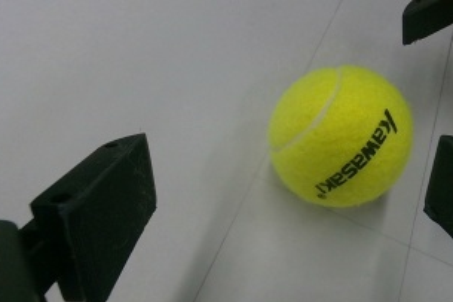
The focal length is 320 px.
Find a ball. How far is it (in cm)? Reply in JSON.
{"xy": [340, 136], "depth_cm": 12.5}
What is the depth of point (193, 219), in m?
0.16
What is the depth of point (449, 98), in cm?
23.0
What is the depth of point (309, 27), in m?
0.24
